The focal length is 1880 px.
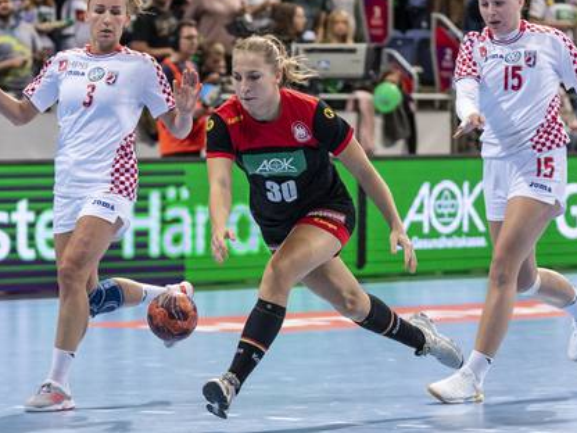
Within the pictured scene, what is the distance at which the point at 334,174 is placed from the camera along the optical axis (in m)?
10.0

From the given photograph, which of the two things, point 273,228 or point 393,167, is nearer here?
point 273,228

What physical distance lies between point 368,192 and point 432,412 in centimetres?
121

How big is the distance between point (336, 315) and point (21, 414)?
241 inches

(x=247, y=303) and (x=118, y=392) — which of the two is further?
(x=247, y=303)

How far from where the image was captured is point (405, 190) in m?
19.3

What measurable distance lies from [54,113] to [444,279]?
4306 mm

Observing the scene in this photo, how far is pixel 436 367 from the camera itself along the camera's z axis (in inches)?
476

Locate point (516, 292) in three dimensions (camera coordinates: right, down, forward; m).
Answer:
(1.28, 0.42, 10.52)

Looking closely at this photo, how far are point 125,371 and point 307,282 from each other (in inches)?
87.1

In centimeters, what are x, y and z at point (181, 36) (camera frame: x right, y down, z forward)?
(-107, -178, 1864)

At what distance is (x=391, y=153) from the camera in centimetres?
2132

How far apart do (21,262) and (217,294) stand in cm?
183

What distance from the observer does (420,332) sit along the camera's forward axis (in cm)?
1056

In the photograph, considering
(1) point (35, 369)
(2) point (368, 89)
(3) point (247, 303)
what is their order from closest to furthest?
(1) point (35, 369), (3) point (247, 303), (2) point (368, 89)

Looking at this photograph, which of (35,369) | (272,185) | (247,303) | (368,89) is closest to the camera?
(272,185)

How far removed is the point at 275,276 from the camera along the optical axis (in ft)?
31.0

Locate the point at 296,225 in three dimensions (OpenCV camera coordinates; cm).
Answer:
(4, 5, 975)

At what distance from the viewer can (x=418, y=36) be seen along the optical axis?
936 inches

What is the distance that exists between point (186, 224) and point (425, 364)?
6.01 meters

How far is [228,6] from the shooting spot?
20481mm

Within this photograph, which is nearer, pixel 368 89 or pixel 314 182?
pixel 314 182

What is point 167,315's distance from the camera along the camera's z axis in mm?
10842
